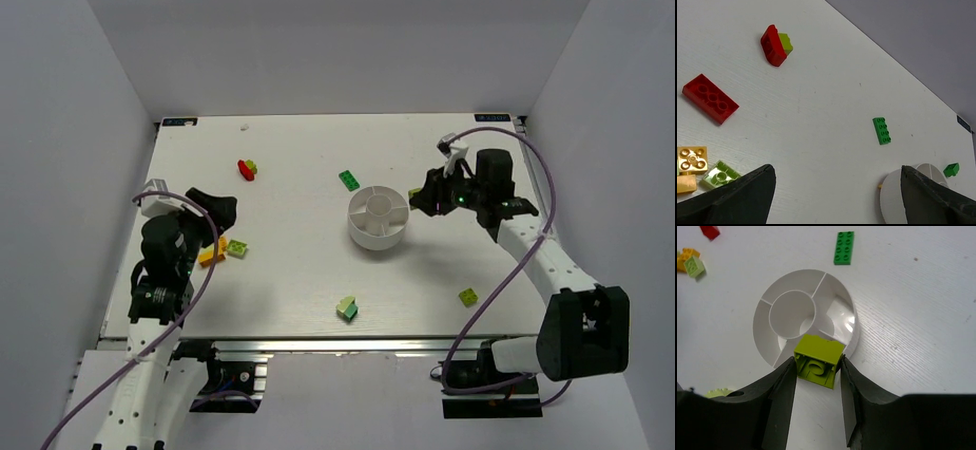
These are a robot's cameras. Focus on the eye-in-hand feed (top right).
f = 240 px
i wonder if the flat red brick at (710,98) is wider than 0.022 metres Yes.
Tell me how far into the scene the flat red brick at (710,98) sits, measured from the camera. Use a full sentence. From the viewpoint of this photo, the flat red brick at (710,98) is 0.327 metres away.
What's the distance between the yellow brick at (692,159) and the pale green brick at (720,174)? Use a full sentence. Taking depth into account, the yellow brick at (692,159) and the pale green brick at (720,174) are 0.038 metres apart.
